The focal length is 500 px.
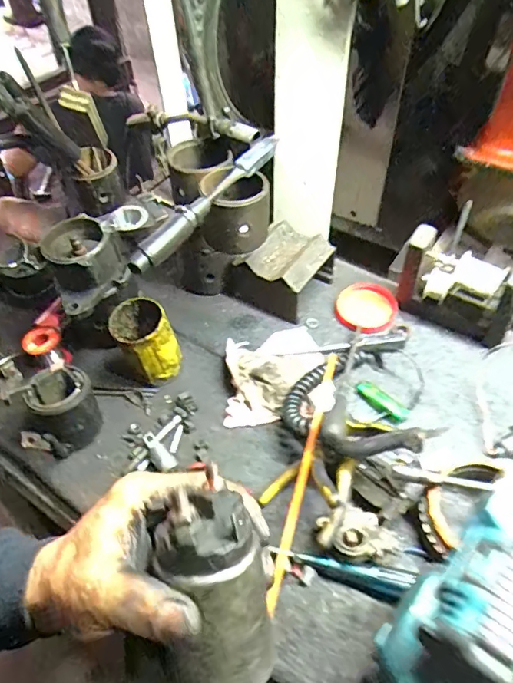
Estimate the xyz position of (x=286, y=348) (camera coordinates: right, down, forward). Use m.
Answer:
(0.043, 0.009, 0.713)

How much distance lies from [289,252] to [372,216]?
1.846ft

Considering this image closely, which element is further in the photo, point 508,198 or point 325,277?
point 508,198

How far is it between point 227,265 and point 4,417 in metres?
0.369

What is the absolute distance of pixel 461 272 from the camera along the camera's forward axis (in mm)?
666

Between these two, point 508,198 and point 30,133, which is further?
point 508,198

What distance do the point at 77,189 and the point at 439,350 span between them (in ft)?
4.572

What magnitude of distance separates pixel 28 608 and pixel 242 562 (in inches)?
5.08

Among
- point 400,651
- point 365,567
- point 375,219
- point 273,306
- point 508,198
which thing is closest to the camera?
point 400,651

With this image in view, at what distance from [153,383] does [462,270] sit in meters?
0.441

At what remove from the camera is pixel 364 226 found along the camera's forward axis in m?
1.238

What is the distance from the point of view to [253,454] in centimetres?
64.4

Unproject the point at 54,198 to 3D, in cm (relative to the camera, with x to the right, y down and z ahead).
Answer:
(-71.7, -50.9, 179.1)

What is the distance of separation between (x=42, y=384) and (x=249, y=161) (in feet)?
1.229

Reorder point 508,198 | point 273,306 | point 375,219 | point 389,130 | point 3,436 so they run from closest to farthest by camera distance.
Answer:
1. point 3,436
2. point 273,306
3. point 389,130
4. point 375,219
5. point 508,198

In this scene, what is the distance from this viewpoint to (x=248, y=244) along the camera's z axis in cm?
65.1

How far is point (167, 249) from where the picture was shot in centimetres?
55.1

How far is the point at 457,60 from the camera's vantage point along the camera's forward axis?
0.961 m

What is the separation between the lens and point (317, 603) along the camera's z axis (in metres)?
0.525

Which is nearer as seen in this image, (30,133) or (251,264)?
(30,133)

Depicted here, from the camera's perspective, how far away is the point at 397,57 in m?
0.939

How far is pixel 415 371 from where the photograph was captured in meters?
0.705

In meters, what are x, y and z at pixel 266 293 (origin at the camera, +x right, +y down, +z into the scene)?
(0.016, -0.073, 0.761)
